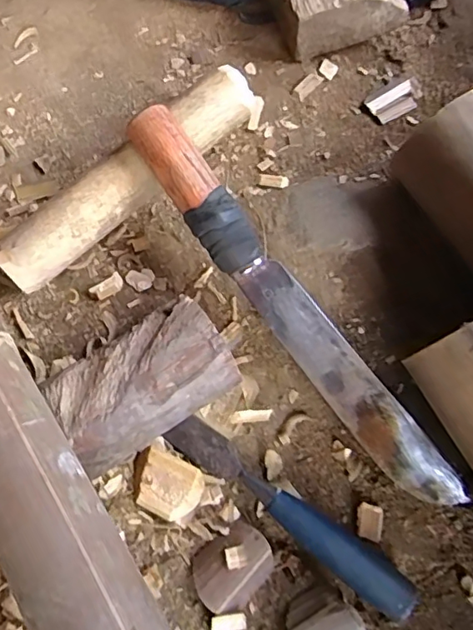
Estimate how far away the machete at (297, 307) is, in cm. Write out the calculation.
Opposite edges: (135, 116), (443, 504)
True size ≈ 35.2 cm
Apparent size = sqrt((443 - 135)^2 + (504 - 116)^2) = 495 px
Focal length ≈ 530 px
Depth = focal length * true size / apparent size = 530 * 35.2 / 495 = 37.7 cm
